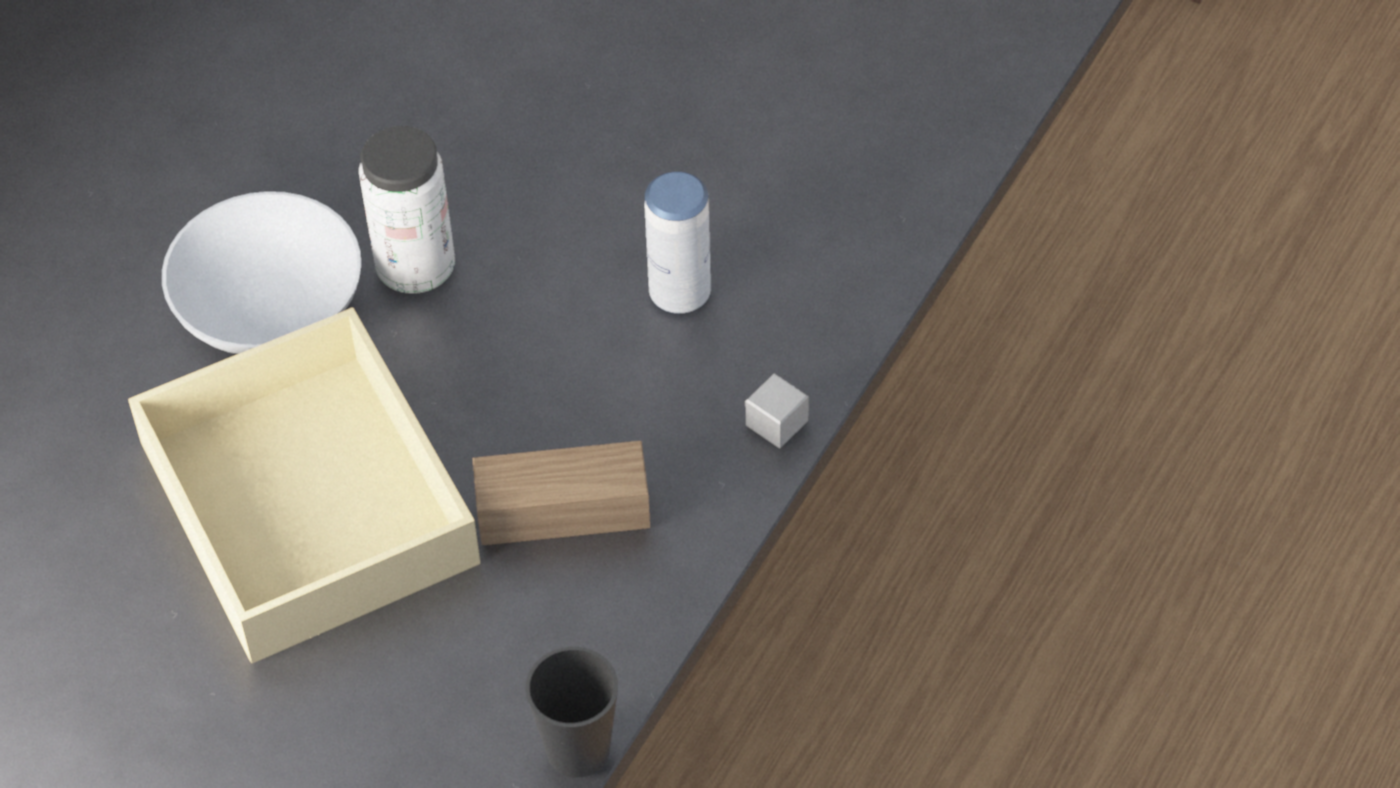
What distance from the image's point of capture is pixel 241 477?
98.13 inches

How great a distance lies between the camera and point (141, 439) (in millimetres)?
2505

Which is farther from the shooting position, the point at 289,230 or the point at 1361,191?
the point at 1361,191

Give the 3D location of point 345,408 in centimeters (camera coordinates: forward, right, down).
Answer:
(253.2, -29.9, 1.2)

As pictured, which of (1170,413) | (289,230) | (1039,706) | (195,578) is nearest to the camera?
(195,578)

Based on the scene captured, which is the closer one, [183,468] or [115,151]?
[183,468]

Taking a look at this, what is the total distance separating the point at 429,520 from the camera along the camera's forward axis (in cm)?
246.4

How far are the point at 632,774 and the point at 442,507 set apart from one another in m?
0.637

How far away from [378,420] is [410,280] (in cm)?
13.7

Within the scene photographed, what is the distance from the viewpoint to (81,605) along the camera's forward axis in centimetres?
242.5

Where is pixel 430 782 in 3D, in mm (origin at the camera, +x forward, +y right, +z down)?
(2325, -209, 301)

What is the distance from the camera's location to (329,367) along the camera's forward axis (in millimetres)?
2553

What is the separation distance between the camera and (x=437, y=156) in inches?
98.77

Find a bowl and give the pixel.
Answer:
(260, 269)

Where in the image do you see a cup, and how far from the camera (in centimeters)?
(574, 708), 233.4 centimeters

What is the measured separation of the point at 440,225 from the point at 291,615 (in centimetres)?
38.2

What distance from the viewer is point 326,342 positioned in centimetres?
252.6

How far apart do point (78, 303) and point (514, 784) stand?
620 mm

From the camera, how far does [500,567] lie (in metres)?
2.440
